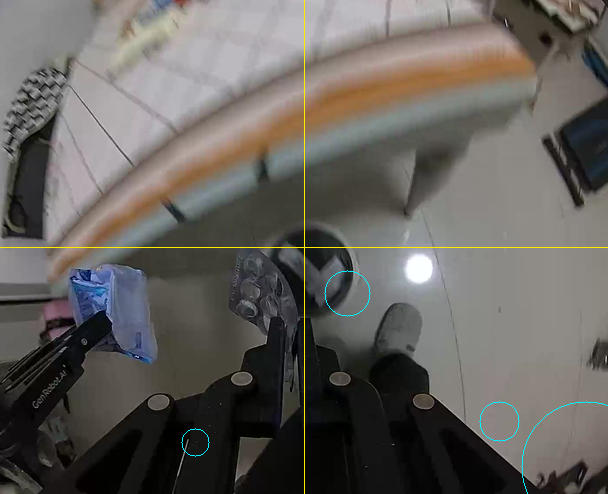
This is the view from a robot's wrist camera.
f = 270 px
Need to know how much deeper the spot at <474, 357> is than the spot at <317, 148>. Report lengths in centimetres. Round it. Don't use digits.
Fifty-two centimetres.
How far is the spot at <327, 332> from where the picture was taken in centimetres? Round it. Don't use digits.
Eighty-six centimetres.
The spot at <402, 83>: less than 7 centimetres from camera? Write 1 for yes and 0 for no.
0
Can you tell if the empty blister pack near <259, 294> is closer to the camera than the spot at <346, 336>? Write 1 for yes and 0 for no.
1
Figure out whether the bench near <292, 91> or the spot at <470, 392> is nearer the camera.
The bench near <292, 91>.
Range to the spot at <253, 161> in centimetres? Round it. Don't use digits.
Nineteen centimetres.
